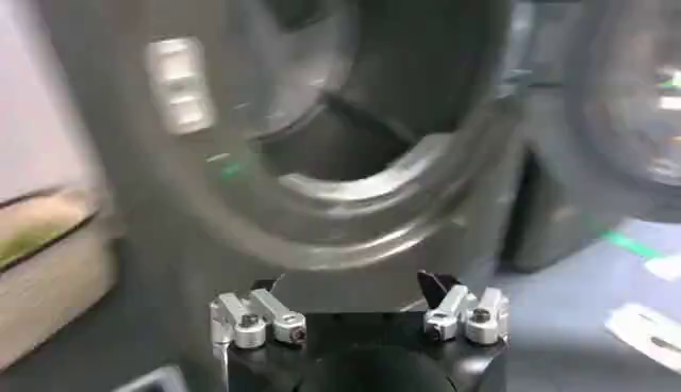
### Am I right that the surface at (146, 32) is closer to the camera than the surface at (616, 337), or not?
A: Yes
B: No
A

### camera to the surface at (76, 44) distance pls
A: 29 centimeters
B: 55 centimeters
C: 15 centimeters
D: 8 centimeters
A

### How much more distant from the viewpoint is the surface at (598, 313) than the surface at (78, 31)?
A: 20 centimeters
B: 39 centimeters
B

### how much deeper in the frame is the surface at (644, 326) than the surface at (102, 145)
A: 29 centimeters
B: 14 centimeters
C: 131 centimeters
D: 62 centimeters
A

